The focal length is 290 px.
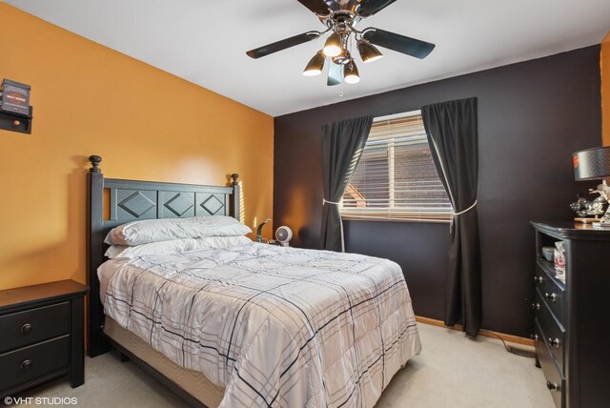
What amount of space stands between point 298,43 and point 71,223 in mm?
2254

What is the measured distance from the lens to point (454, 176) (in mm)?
2904

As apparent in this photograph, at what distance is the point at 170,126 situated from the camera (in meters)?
3.03

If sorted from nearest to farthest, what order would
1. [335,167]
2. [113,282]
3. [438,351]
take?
[113,282] < [438,351] < [335,167]

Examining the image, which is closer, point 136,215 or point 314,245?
point 136,215

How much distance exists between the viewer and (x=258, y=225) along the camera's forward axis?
159 inches

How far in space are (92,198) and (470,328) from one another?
3.54m

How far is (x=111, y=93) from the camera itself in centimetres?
256

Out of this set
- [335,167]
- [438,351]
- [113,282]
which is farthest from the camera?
[335,167]

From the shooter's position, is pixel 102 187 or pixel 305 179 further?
pixel 305 179

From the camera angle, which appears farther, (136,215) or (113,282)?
(136,215)

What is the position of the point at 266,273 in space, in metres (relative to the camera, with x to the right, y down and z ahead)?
(-0.25, 0.45, 1.87)

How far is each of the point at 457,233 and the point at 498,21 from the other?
1.80m

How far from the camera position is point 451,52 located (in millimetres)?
2543

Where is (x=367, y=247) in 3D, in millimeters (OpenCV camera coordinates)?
(766, 532, 3521)

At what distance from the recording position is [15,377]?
1736 millimetres

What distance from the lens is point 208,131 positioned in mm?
3426

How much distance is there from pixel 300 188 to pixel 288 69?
168 centimetres

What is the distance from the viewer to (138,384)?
78.5 inches

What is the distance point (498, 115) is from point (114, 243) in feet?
12.0

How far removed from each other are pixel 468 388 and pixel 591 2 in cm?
274

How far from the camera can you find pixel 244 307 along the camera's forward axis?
1335 mm

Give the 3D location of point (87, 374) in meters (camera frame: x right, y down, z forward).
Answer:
(-1.60, 1.25, 2.11)
